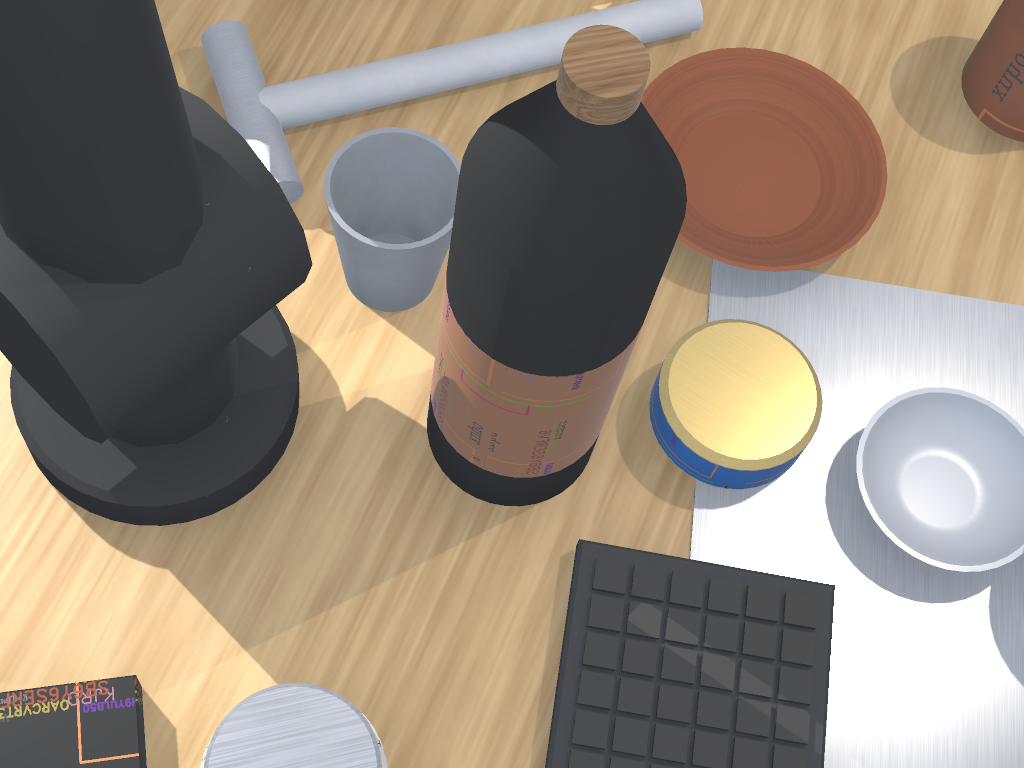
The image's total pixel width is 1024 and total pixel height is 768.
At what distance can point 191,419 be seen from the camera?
0.717m

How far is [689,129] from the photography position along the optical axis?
0.873 metres

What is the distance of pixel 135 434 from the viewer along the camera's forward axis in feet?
2.342

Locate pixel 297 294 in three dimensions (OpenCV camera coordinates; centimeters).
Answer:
(-11.4, -4.8, 81.0)

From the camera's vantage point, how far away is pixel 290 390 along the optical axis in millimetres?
749

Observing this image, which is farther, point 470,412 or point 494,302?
point 470,412

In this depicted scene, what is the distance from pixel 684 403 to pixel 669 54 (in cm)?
24.8

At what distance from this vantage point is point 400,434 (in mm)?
782

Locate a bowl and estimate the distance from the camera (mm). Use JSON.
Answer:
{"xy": [945, 478], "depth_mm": 797}

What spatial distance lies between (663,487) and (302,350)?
202 millimetres

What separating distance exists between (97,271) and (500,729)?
0.963 feet

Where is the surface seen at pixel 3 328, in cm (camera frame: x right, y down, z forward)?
(-21.1, -2.3, 62.9)

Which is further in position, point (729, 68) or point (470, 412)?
point (729, 68)

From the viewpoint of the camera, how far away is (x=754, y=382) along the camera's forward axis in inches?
30.50

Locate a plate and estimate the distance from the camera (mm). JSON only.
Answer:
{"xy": [768, 158], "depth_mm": 872}

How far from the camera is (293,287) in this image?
2.197 ft

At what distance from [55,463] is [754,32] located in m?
0.483

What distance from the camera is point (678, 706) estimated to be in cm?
71.8

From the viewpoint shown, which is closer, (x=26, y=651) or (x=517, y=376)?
(x=517, y=376)
